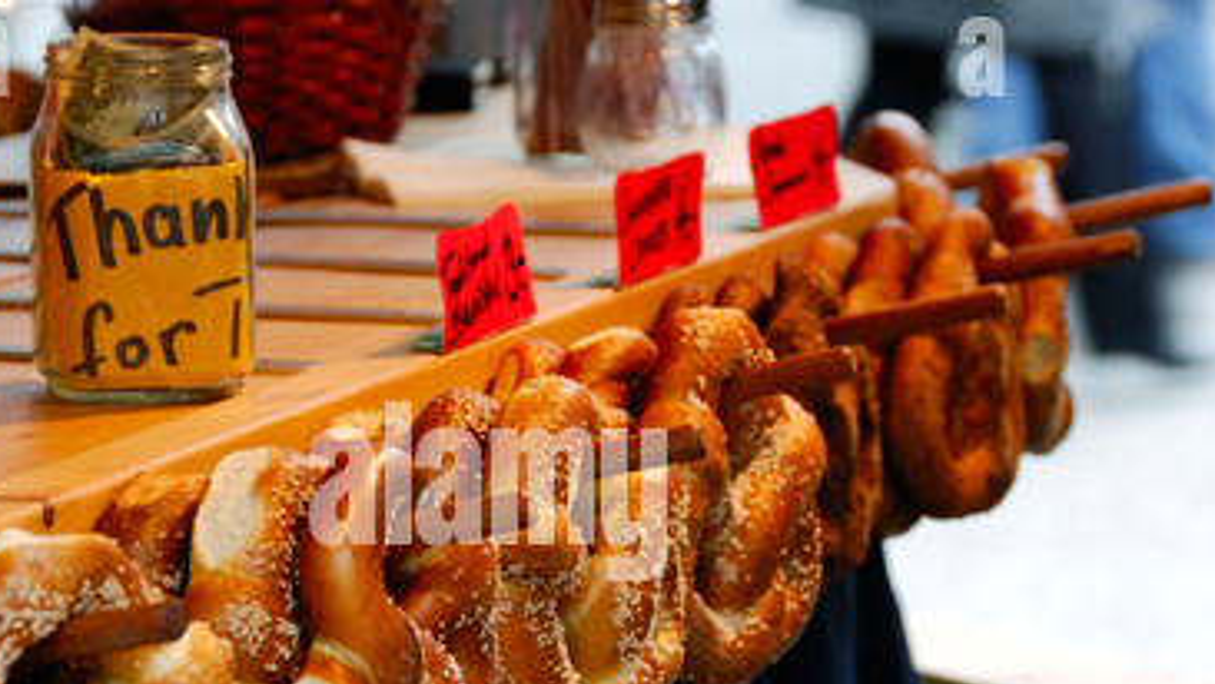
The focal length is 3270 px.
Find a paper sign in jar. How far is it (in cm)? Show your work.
Position in the image: (144, 277)
Endpoints: (144, 171), (144, 386)
Size in the image = 386 - 171 = 215 px
Actual size ≈ 7.9 cm
Depth = focal length * actual size / size in the image = 3270 * 7.9 / 215 = 120.2 cm
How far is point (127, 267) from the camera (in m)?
1.18
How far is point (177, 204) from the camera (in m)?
1.18
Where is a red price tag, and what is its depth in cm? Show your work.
Position in the image: (483, 277)
Endpoints: (466, 343), (499, 207)
Size in the image = sqrt((499 - 466)^2 + (343 - 207)^2) = 140 px
Actual size ≈ 5.6 cm
Depth = focal length * actual size / size in the image = 3270 * 5.6 / 140 = 130.8 cm
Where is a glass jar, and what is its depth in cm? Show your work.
Position in the image: (144, 220)
Endpoints: (137, 34), (147, 400)
Size in the image = sqrt((147 - 137)^2 + (400 - 34)^2) = 366 px
Actual size ≈ 13.3 cm
Depth = focal length * actual size / size in the image = 3270 * 13.3 / 366 = 118.8 cm
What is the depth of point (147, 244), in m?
1.18
